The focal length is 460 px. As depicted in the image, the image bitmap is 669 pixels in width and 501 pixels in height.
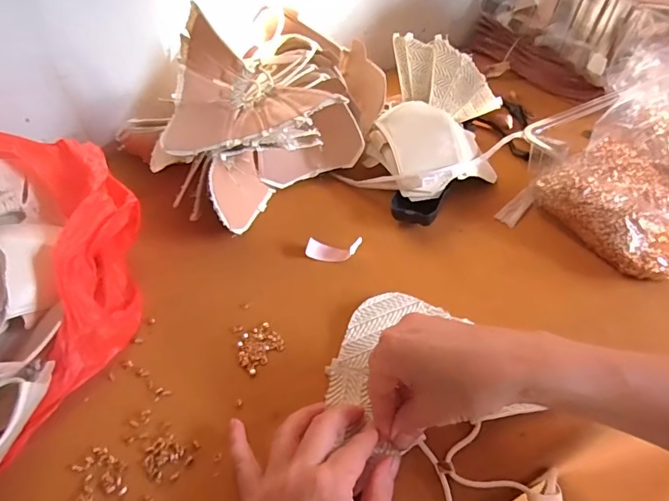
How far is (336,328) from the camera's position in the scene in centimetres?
41.7

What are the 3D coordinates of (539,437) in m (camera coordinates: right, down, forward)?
(0.150, 0.137, 0.339)

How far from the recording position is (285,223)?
510mm

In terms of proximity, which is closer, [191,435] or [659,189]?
[191,435]

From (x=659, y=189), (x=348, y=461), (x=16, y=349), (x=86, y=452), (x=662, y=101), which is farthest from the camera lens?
(x=662, y=101)

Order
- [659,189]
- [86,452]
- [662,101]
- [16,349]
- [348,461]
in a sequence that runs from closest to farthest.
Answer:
[348,461] < [86,452] < [16,349] < [659,189] < [662,101]

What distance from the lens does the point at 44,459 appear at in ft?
1.157

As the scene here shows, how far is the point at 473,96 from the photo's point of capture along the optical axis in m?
0.581

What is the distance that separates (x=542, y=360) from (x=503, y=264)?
21.2cm

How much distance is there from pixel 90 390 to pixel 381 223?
0.316 metres

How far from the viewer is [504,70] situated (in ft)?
2.359

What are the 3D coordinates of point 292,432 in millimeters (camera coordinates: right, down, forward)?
(-29, 127, 323)

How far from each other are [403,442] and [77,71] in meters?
0.596

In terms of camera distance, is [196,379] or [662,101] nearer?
[196,379]

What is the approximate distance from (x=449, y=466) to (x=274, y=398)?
143 mm

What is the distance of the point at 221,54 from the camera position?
19.29 inches

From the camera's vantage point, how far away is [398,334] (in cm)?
30.5

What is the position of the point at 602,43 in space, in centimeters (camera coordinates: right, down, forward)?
(32.6, -25.2, 56.3)

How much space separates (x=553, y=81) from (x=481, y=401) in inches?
22.80

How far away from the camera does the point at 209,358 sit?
407 millimetres

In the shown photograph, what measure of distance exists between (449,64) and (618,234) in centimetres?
28.7

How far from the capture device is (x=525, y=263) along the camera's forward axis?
453 millimetres

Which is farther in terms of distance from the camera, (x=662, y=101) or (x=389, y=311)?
(x=662, y=101)
